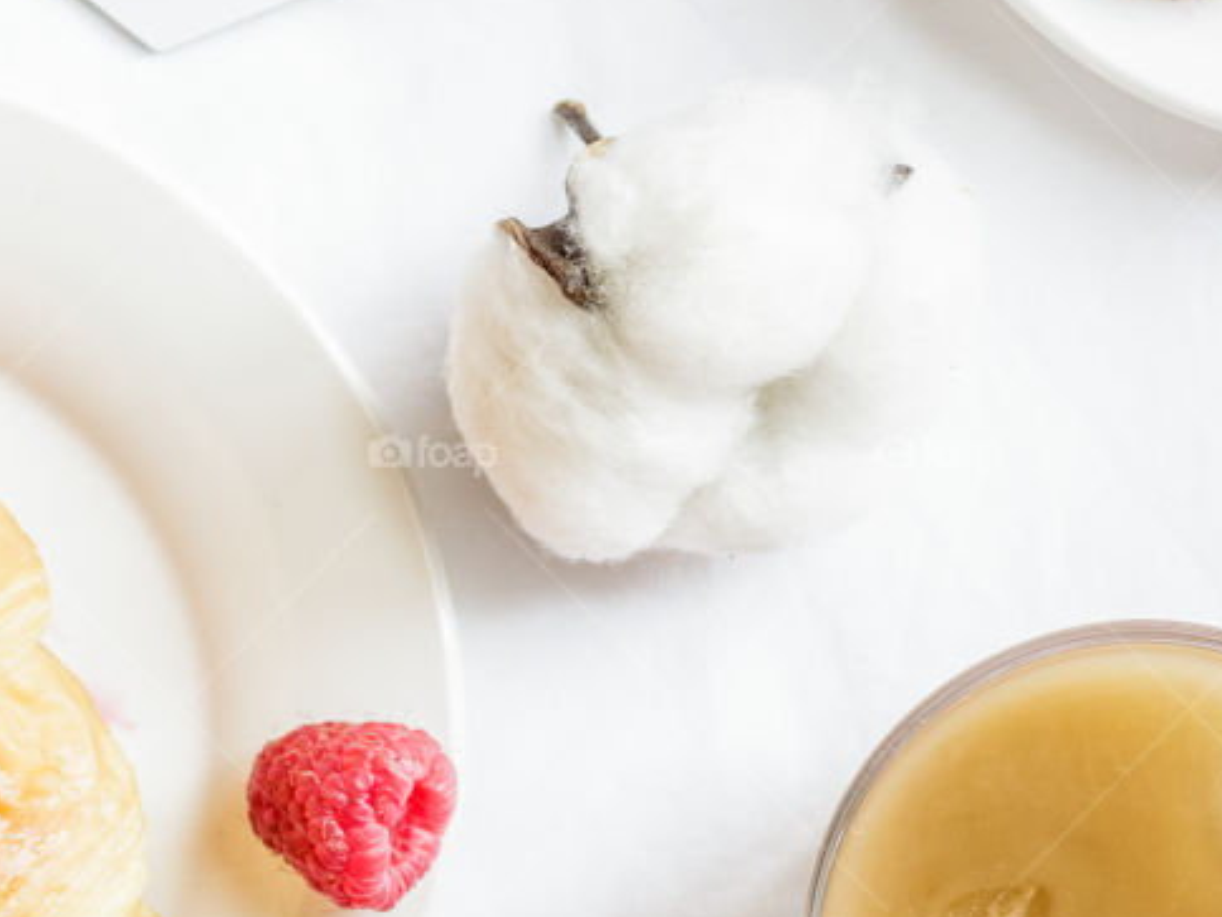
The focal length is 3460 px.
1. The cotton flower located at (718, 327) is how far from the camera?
37.3 centimetres.
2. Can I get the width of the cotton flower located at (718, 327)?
6.1 centimetres.
